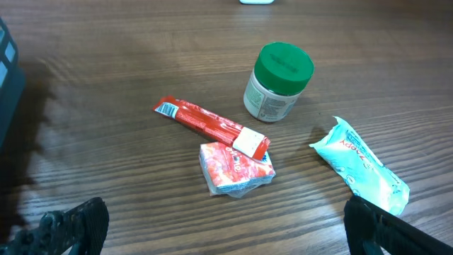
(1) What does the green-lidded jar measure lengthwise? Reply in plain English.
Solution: Best guess, 0.100 m.
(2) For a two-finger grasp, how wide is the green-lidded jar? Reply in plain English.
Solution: Around 0.062 m, I'd say.
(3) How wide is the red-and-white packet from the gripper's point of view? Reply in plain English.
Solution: I'd put it at 0.025 m.
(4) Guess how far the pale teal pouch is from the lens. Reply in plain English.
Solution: Roughly 0.270 m.
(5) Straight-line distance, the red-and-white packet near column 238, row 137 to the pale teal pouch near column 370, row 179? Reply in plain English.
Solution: About 0.167 m apart.
